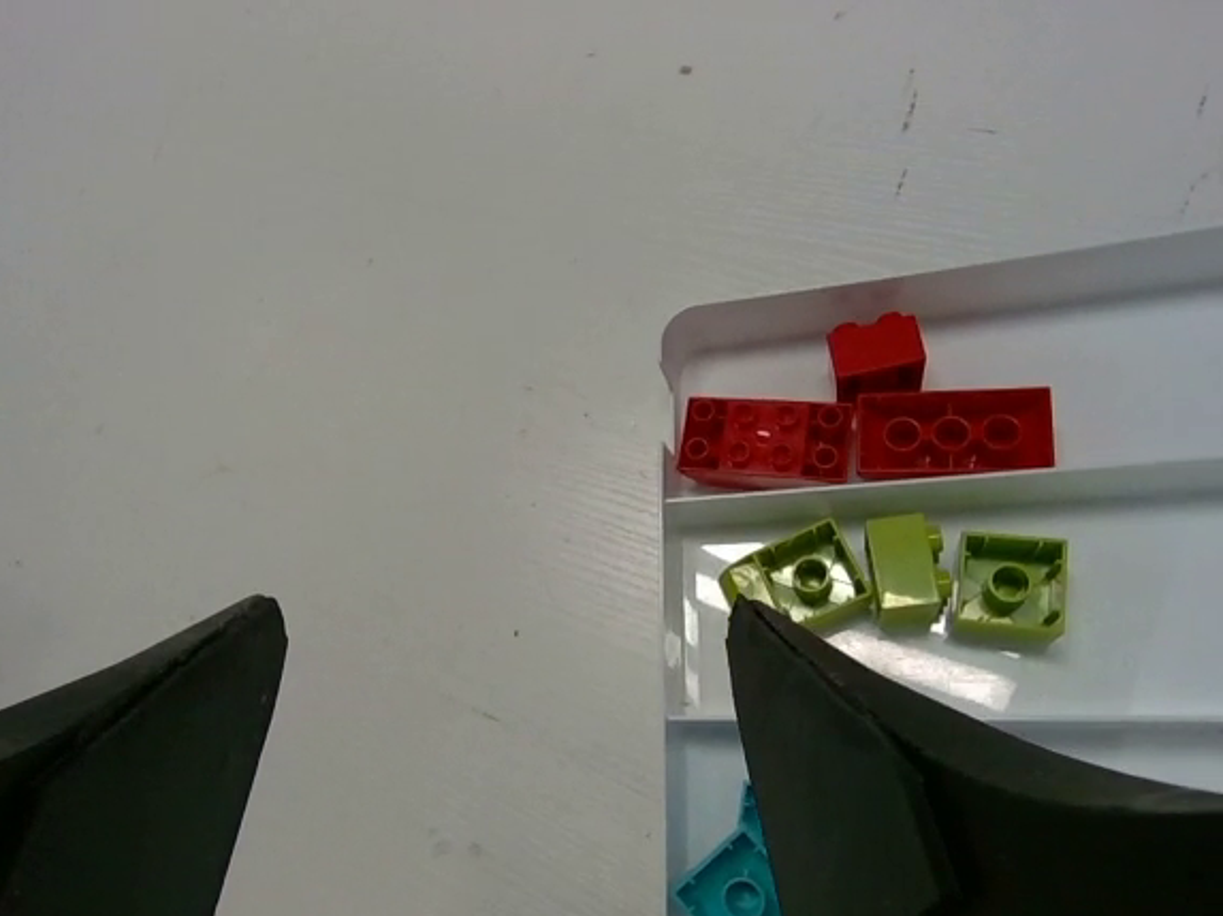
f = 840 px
To drag the red legos near 869,417 toward the centre of the photo, which way should it be pulled, left or right?
left
Would the lime legos near 903,579 mostly fit inside a crop of the image's left half?
no
If the items were numbered upward starting from the bottom of the picture, which of the red legos near 869,417 or the cyan legos near 737,899 gets the larger number?
the red legos
